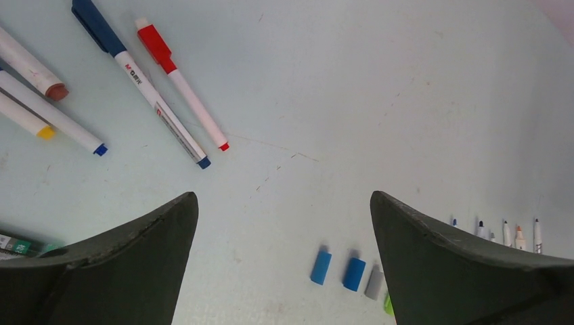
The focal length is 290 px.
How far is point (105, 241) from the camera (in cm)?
8.4
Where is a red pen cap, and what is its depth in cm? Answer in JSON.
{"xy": [150, 37], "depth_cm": 20.7}
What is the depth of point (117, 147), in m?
0.21
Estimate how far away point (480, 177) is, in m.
0.42
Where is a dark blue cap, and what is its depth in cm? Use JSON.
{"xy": [98, 30], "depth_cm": 19.4}
